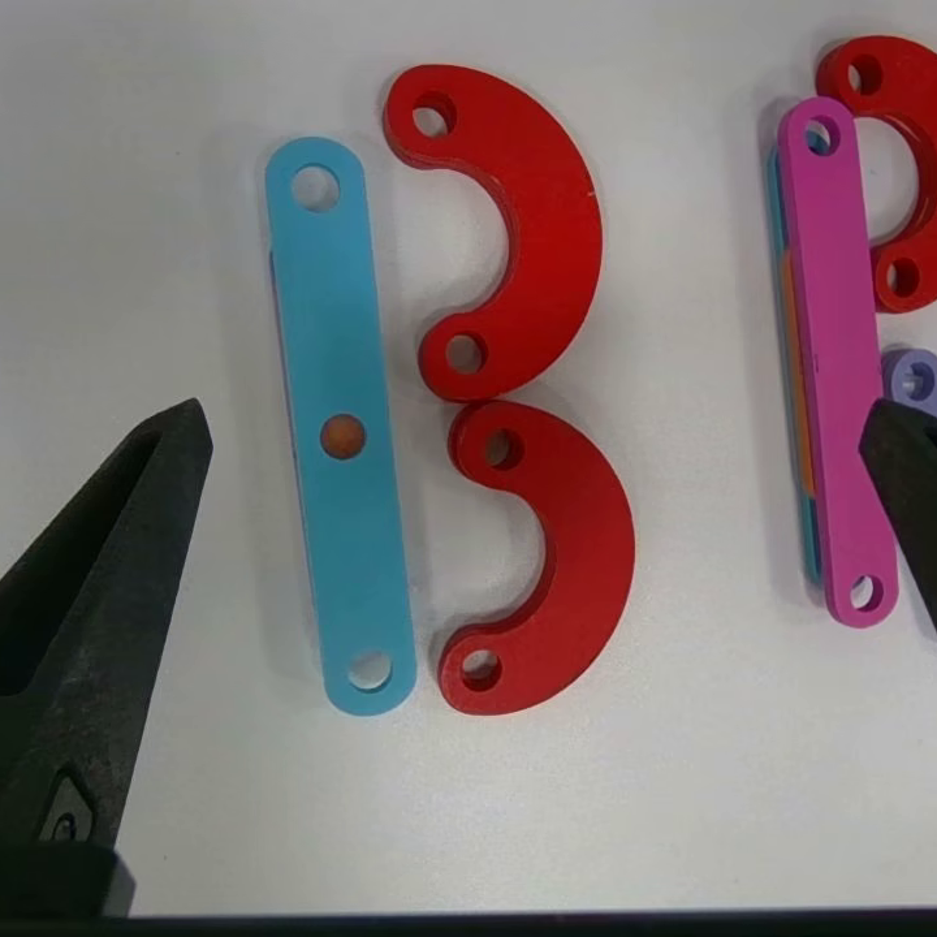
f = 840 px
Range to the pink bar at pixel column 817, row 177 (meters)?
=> Roughly 0.199 m from the viewpoint.
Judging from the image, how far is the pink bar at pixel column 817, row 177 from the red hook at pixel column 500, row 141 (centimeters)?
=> It's about 7.8 cm.
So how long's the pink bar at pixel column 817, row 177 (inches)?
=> 5.1 in.
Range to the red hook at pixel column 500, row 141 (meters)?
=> The depth is 0.182 m.
